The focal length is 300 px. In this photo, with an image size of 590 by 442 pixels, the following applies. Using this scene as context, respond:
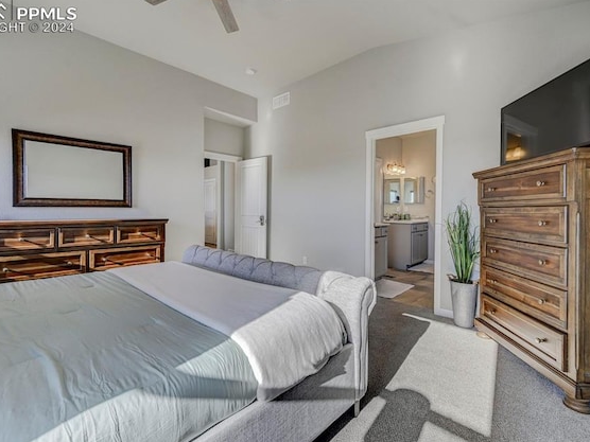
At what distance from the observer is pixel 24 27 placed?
2.91 m

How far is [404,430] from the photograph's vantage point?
154cm

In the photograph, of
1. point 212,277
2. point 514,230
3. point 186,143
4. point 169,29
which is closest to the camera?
point 212,277

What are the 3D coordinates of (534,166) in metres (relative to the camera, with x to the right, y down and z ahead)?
(1.57, -0.35, 2.02)

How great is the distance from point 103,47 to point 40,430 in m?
4.15

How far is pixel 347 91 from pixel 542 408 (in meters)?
3.77

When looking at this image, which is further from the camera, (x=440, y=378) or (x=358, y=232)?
(x=358, y=232)

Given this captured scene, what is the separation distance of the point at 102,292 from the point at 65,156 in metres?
2.43

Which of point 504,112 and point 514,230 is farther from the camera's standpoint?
point 504,112

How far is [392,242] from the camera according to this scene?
593 centimetres

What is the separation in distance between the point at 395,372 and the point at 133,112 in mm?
4029

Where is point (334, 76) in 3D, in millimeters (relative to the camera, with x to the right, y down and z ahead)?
(554, -2043, 4239)

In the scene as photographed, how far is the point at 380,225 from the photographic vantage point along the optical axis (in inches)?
188

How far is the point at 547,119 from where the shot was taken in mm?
2337

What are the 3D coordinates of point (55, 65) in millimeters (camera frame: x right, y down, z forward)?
(-2583, -1679, 3098)

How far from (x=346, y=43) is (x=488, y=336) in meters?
3.48

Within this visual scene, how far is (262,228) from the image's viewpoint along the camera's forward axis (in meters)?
5.20

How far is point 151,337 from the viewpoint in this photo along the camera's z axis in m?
1.06

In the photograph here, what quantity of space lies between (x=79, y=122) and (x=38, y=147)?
1.64 ft

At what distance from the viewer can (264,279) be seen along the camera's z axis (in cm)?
178

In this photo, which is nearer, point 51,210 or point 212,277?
point 212,277

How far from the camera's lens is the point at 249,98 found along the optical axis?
5.24 m

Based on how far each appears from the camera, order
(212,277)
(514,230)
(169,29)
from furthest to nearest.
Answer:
(169,29), (514,230), (212,277)
